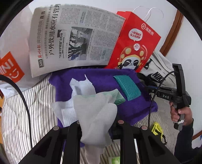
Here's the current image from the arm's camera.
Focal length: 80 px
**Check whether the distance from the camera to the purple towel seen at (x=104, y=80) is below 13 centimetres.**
No

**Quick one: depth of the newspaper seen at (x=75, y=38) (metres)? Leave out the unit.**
0.175

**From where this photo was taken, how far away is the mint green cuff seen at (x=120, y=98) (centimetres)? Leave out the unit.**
12.8

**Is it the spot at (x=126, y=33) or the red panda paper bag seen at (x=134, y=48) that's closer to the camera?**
spot at (x=126, y=33)

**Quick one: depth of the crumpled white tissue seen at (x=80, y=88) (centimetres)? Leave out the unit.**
21.9

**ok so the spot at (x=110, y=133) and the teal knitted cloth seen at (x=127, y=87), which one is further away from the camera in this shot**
teal knitted cloth seen at (x=127, y=87)

